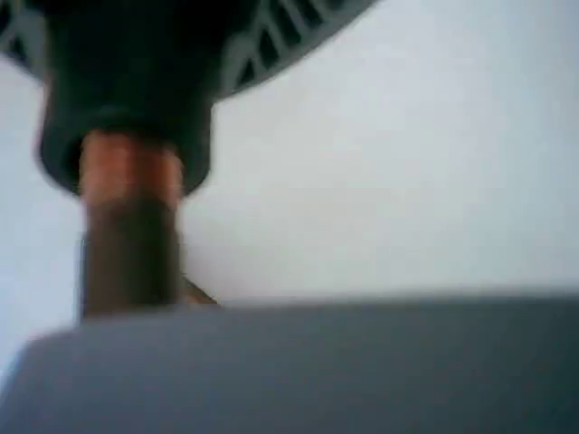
(1) Is the spot at column 247, row 255 in excess of 11 centimetres from the lens? True or false?
Solution: true
